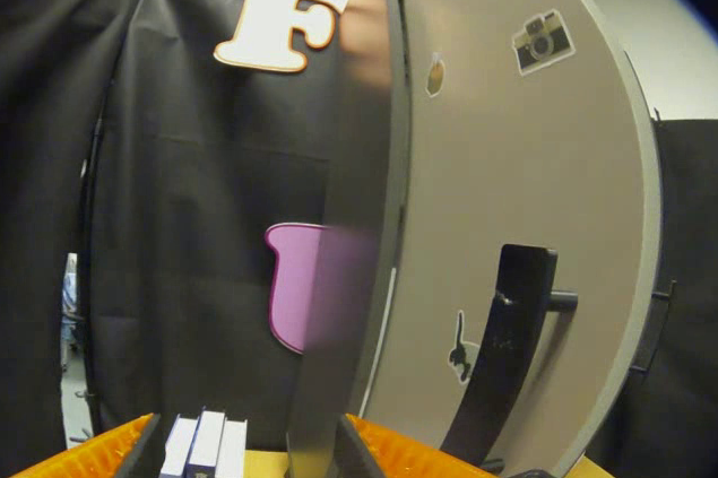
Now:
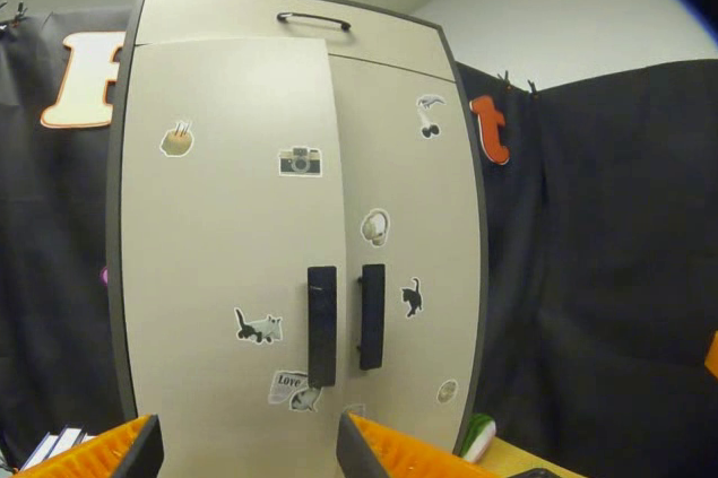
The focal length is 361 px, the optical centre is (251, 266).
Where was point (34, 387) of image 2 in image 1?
[153, 355]
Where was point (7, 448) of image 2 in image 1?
[100, 423]
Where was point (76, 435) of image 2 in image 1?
[218, 417]
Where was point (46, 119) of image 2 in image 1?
[220, 54]
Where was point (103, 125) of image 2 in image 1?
[290, 69]
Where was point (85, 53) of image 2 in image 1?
out of view
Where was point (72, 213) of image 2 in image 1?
[241, 162]
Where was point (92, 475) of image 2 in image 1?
on the gripper
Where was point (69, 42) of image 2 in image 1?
out of view
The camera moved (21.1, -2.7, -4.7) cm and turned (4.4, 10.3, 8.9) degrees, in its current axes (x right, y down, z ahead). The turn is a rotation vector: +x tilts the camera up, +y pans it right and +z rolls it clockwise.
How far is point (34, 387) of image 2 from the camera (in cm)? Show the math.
Same point in image 1: (153, 355)
Lens distortion: too large to triangulate
Estimated depth ≈ 66.9 cm
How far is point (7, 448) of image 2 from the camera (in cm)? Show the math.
Same point in image 1: (100, 423)
Lens distortion: too large to triangulate
Estimated depth ≈ 61.4 cm
